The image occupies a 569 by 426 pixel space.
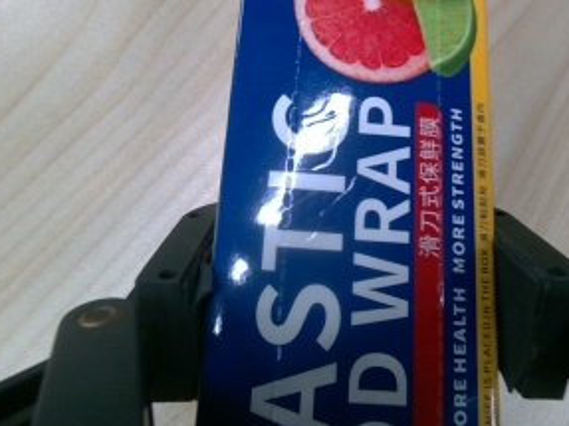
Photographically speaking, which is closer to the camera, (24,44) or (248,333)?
(248,333)

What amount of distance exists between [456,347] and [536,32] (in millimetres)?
128

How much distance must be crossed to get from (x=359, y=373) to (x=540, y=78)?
0.418ft

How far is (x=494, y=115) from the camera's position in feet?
0.463

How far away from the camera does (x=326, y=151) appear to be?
8.5 centimetres

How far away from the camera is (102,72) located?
13.4 cm

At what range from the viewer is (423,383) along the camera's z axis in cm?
7.6

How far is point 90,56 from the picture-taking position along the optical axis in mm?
135

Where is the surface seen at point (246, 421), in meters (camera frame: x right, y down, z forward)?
(-0.006, 0.036, 0.075)

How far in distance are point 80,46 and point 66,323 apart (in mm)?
101

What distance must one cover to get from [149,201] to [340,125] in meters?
0.067

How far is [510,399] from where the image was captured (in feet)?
0.409

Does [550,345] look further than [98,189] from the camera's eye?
No

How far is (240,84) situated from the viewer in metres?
0.089

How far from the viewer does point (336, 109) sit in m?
0.087

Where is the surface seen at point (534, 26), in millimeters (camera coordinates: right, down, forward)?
(90, -67, 149)

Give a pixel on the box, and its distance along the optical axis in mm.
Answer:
[357,228], 82 mm

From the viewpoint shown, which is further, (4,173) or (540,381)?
(4,173)
